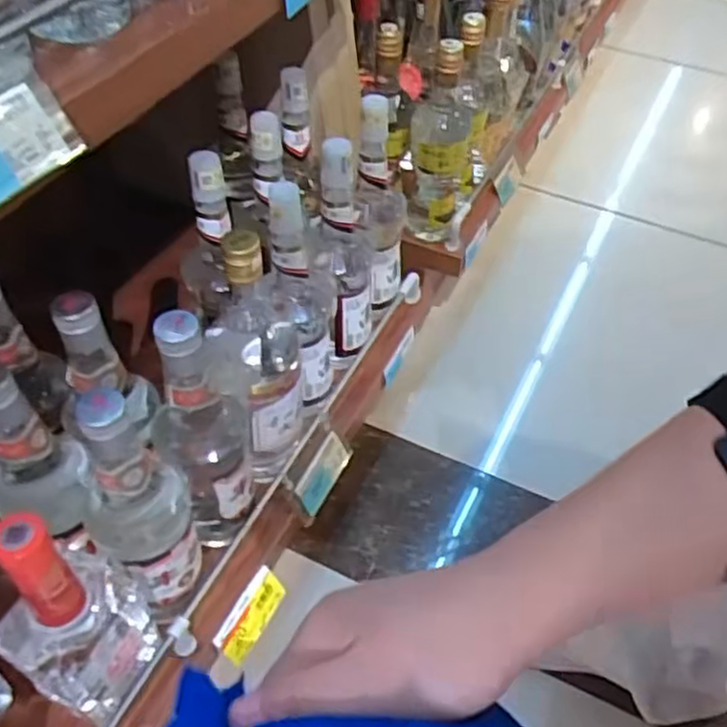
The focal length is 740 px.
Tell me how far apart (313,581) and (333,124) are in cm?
53.8

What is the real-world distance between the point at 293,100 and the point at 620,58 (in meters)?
1.260

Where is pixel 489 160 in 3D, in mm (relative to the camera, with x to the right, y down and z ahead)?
(181, -291, 1058)

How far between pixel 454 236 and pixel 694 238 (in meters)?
0.508

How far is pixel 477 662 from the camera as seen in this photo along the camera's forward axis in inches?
10.40

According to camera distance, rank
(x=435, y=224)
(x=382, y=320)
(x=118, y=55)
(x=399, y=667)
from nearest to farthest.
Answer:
(x=399, y=667)
(x=118, y=55)
(x=382, y=320)
(x=435, y=224)

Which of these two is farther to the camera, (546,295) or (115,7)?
(546,295)

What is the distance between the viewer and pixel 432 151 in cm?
90.4

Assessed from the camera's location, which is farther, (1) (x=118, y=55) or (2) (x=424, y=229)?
(2) (x=424, y=229)

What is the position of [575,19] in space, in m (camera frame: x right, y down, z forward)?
(0.393, -0.637, 1.369)

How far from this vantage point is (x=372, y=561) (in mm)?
848

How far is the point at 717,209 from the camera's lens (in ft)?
4.245

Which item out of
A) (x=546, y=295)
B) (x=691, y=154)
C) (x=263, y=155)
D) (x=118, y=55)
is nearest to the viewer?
(x=118, y=55)

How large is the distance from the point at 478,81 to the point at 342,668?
0.861m

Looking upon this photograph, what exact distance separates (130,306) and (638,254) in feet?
2.701

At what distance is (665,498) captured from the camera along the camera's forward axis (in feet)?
0.931

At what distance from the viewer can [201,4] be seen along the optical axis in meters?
0.498

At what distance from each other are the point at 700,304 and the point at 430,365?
0.461 m

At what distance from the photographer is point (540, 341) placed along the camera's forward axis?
1.194 metres

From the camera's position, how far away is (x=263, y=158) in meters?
0.711

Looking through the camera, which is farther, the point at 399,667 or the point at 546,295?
the point at 546,295

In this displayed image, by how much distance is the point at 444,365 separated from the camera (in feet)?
3.630

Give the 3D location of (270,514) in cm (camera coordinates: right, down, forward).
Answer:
(-8.9, 14.5, 70.8)
